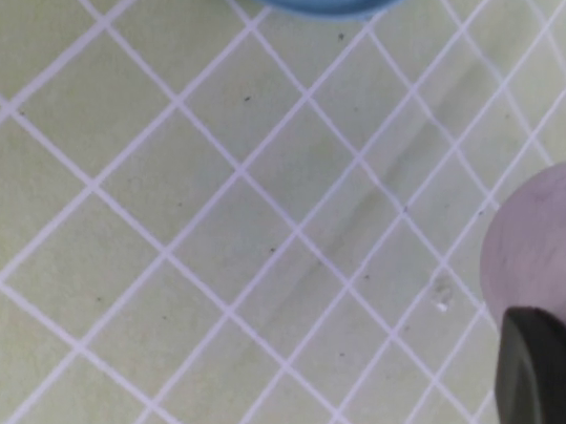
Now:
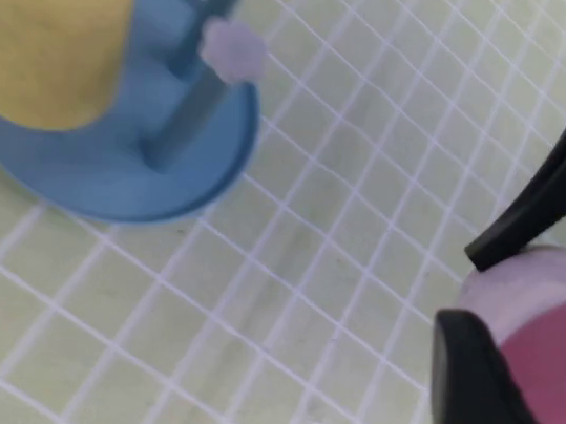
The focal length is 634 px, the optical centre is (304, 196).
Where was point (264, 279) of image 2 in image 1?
[422, 122]
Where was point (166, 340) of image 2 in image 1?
[302, 176]
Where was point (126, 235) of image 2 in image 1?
[277, 26]
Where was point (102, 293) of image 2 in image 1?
[238, 99]
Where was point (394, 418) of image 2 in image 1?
hidden
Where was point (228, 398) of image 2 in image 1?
[357, 258]
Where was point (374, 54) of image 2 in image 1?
out of view
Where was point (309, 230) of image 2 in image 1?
[484, 69]
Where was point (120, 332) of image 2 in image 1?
[252, 154]
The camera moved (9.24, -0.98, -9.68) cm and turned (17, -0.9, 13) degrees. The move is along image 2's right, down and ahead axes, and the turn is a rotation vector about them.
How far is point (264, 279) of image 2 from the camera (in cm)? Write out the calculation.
Match in image 1: (422, 122)
Lens distortion: small
Corrected for the turn = (422, 122) rotated by (-17, 0.9, -13) degrees = (434, 284)
Parallax in x = 434 - 264 = 170 px
Pixels from centre = 434 - 304 = 130 px
Depth = (focal length * move right - pixels from centre * move ahead) / parallax = (634 * 9.24 - 130 * (-9.68)) / 170 = (5858.16 - (-1258.4)) / 170 = 7116.56 / 170 = 41.9 cm
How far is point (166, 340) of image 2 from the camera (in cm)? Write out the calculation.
Match in image 1: (302, 176)
Lens distortion: small
Corrected for the turn = (302, 176) rotated by (-17, 0.9, -13) degrees = (329, 366)
Parallax in x = 329 - 166 = 163 px
Pixels from centre = 329 - 304 = 25 px
Depth = (focal length * move right - pixels from centre * move ahead) / parallax = (634 * 9.24 - 25 * (-9.68)) / 163 = (5858.16 - (-242)) / 163 = 6100.16 / 163 = 37.4 cm
